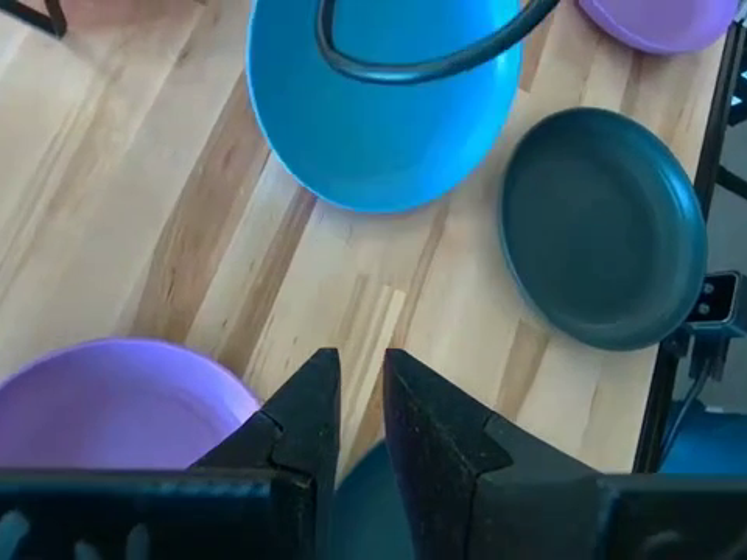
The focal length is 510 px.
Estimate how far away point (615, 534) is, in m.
0.037
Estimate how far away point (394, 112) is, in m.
0.380
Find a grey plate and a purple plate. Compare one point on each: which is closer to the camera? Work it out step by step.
Grey plate: at (603, 224), depth: about 42.4 cm
Purple plate: at (122, 403), depth: about 31.1 cm
Depths: 31.1 < 42.4
Closer: purple plate
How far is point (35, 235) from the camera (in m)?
0.317
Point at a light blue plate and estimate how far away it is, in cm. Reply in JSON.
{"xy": [377, 145], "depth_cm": 37.6}
